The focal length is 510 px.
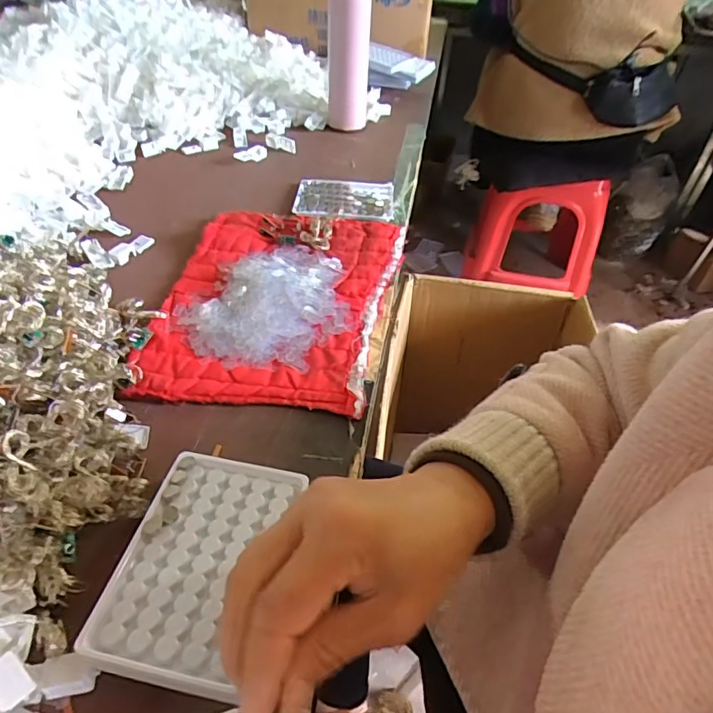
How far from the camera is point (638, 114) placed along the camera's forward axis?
3.890 ft

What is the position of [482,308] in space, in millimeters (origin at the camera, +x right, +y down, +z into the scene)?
(237, -90, 950)

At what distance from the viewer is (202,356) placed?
1.507ft

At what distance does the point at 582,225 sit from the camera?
142.3 centimetres

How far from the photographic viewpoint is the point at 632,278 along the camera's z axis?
70.88 inches

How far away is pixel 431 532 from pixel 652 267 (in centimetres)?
193.3

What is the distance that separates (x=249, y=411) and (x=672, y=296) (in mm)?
1784

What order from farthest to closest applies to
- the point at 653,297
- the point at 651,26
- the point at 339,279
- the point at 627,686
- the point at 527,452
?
the point at 653,297, the point at 651,26, the point at 339,279, the point at 527,452, the point at 627,686

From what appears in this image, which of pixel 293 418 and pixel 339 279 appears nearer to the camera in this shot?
pixel 293 418

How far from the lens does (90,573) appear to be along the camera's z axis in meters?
0.331

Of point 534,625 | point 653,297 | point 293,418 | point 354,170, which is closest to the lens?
point 534,625

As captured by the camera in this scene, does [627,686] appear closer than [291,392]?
Yes

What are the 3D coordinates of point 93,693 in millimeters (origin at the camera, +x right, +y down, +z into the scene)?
(-146, 187, 281)

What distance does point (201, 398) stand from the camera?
1.402 feet

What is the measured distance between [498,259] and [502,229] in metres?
0.092

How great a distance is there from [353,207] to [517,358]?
0.508 m

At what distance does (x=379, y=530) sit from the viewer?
0.669 ft

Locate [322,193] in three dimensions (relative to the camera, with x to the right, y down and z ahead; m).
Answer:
(-0.046, -0.221, 0.687)

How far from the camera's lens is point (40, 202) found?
61.7 cm

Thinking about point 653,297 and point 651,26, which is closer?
point 651,26

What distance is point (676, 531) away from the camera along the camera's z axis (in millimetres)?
191

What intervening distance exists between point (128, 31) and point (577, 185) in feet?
3.526

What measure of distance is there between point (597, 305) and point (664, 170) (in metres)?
0.601
